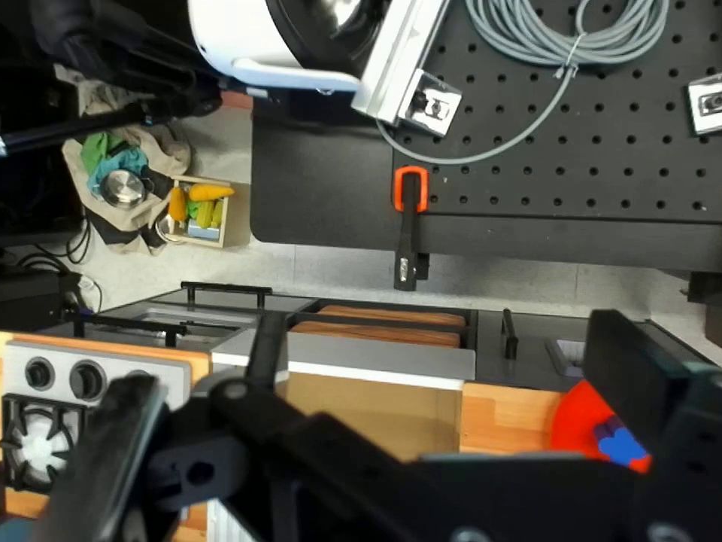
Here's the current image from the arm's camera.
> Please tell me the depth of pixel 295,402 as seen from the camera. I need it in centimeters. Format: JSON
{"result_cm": 80.2}
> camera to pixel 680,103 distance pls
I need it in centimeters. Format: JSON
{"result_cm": 44.4}
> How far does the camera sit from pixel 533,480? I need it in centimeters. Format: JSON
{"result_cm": 9.0}
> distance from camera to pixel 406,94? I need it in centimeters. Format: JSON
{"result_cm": 46.3}
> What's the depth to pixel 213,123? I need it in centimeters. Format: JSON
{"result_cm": 136.6}
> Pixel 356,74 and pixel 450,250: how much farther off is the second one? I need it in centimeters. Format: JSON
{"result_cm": 9.3}
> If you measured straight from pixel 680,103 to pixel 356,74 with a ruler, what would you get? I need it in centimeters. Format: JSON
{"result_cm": 25.8}
